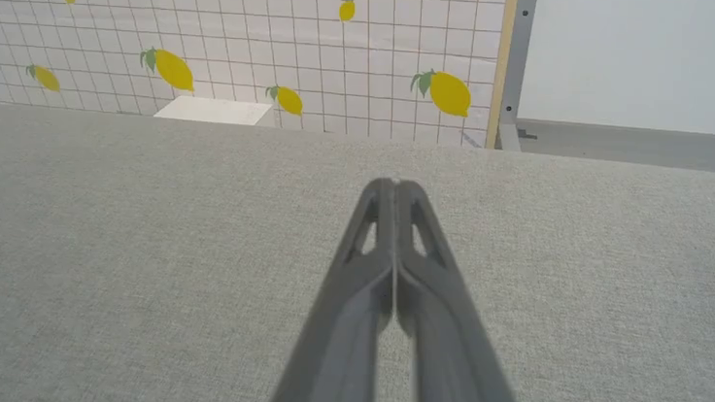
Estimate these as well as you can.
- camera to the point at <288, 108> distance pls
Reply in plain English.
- 101.2cm.
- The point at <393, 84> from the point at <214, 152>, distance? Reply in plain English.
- Straight line: 55.9cm.
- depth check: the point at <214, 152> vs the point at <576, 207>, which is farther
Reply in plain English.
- the point at <214, 152>
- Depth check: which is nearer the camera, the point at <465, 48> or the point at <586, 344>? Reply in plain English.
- Closer: the point at <586, 344>
